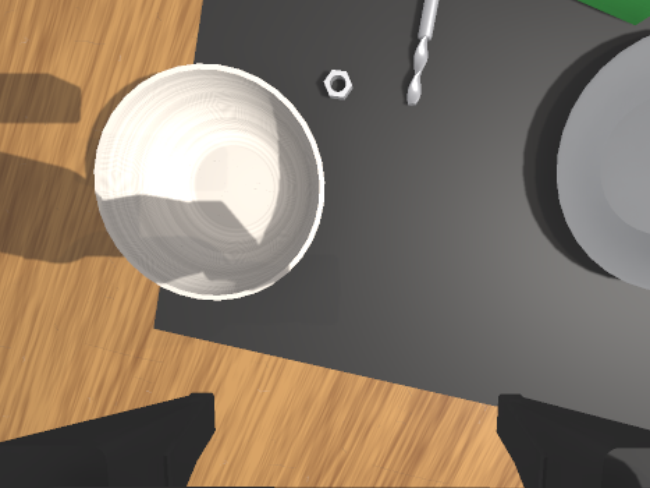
I want to know how far the nut at pixel 337,75 is from pixel 537,285. In centimeters, please. Use a full sentence.
=> A string stretched from the nut at pixel 337,75 to pixel 537,285 would measure 19.8 cm.
I want the one farther from the camera, pixel 81,278 or pixel 569,6. Use a full sentence.
=> Of the pair pixel 81,278 and pixel 569,6, the one farther out is pixel 81,278.
how far is the bowl at pixel 209,181 from pixel 569,6 in real life
In centimeters, please. Use a full sentence.
=> Measured point to point, pixel 569,6 and the bowl at pixel 209,181 are 26.3 cm apart.
